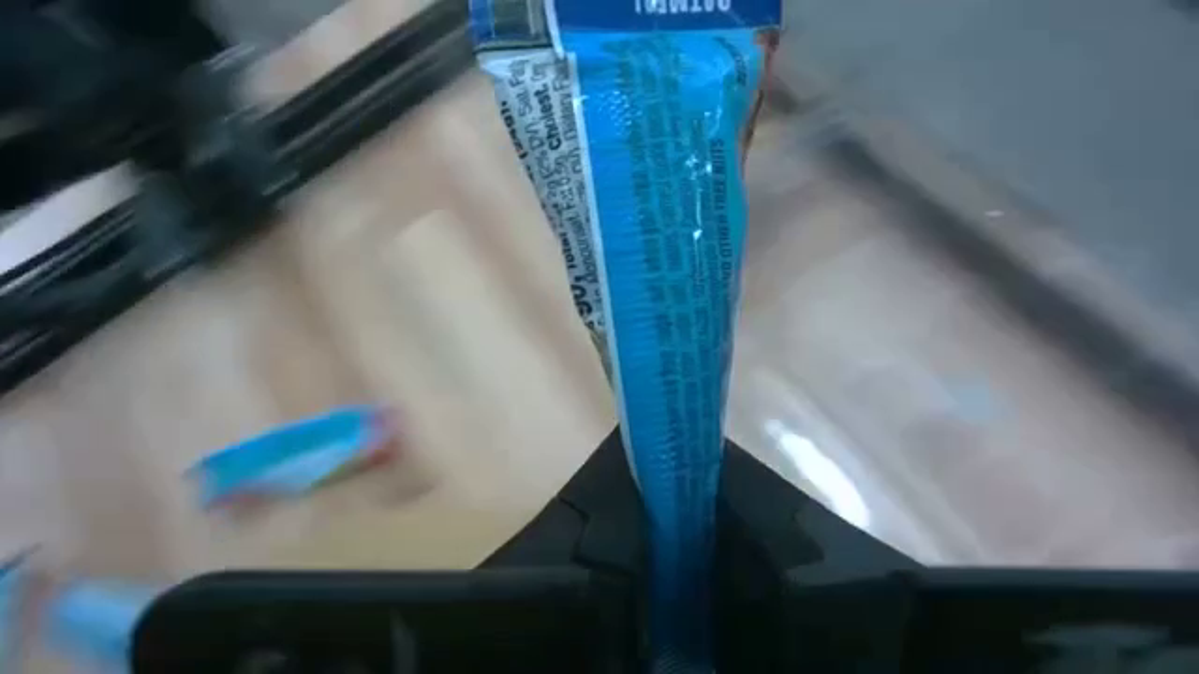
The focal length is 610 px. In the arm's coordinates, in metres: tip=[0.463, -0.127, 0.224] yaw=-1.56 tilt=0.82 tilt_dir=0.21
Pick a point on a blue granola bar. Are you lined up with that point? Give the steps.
Blue granola bar: pixel (666, 300)
Spot straight below the gripper: (661, 443)
Error right in the picture ≈ 0.006 m
Error up in the picture ≈ 0.005 m
Picture right, in the arm's axes = (cos(yaw), sin(yaw)) = (cos(-1.56), sin(-1.56)) = (0.011, -1.000)
Picture up, in the arm's axes = (-sin(yaw), cos(yaw)) = (1.000, 0.011)
Move = error right × picture right + error up × picture up = 0.006 × (0.011, -1.000) + 0.005 × (1.000, 0.011) = (0.005, -0.006) m
Goal = tip + move = (0.463, -0.127) + (0.005, -0.006) = (0.468, -0.133) m
Length of the move = √(0.005² + (-0.006)²) = 0.008 m
Lined up (within 0.02 m)? 0.008 < 0.02, so yes
